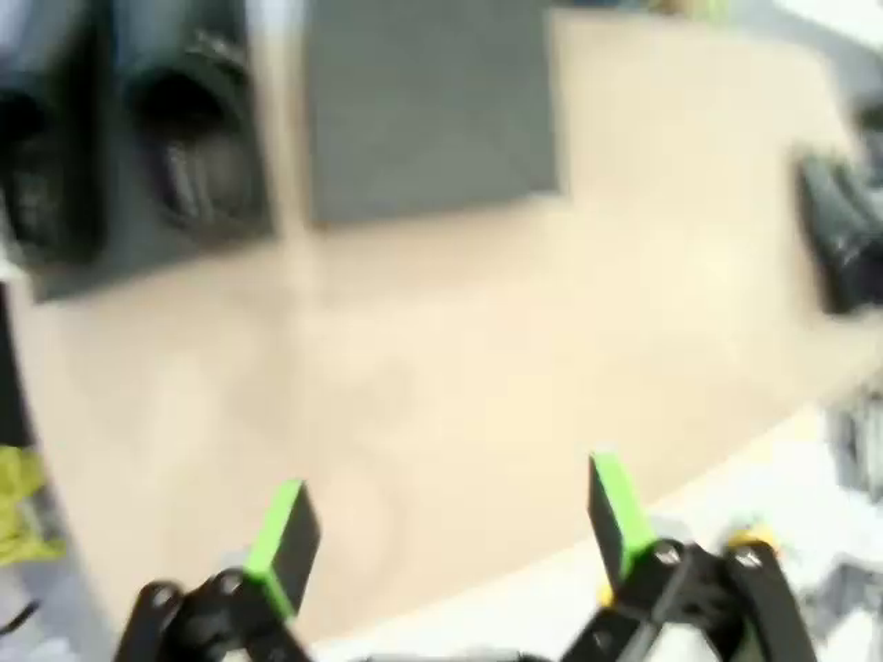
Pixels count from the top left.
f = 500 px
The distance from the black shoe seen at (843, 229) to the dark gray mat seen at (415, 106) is 23.6 in.
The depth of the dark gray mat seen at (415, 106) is 14.3 in.
